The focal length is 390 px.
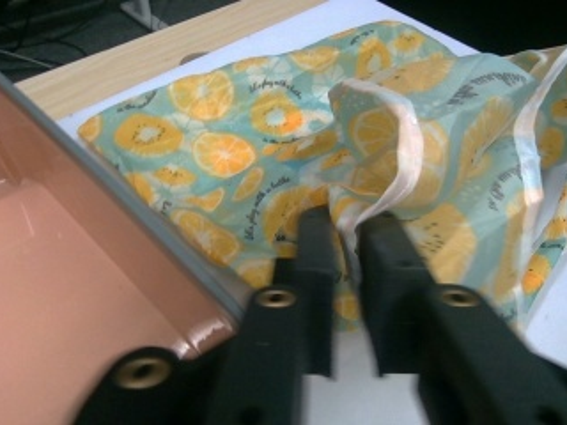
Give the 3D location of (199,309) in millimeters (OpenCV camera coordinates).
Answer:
(-36, 42, 169)

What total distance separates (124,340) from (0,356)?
0.06 m

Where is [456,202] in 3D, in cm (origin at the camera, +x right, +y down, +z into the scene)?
(5.8, -0.3, 12.5)

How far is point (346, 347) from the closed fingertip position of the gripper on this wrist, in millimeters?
132

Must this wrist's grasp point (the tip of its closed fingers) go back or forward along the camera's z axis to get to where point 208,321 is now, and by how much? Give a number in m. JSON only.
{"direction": "forward", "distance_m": 0.056}

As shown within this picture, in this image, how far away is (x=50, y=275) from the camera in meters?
0.23

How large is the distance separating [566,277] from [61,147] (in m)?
0.33

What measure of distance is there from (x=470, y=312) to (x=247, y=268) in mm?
177

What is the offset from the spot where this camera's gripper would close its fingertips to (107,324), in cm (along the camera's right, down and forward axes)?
(-11.5, 5.5, 10.7)

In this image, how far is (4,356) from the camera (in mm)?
208

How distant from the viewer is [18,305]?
8.81 inches

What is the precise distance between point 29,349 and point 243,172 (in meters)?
0.17

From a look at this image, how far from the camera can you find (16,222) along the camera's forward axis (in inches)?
10.02

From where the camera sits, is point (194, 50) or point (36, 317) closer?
point (36, 317)

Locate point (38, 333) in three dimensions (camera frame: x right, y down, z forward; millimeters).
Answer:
(-132, 66, 215)

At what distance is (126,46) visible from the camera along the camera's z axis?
1.418 feet

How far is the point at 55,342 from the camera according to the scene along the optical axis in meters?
0.21

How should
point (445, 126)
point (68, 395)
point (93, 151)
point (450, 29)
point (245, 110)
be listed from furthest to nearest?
point (450, 29)
point (245, 110)
point (93, 151)
point (68, 395)
point (445, 126)

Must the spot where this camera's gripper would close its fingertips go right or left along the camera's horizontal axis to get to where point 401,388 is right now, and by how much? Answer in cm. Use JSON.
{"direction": "right", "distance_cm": 4.9}

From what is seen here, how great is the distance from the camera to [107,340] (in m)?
0.21

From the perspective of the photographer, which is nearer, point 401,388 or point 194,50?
point 401,388

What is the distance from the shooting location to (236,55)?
39.6 centimetres

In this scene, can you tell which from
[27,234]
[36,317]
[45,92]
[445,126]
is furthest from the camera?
[45,92]

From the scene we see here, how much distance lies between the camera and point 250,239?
242 mm

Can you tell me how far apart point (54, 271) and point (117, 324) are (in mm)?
54

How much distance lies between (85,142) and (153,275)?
0.511 feet
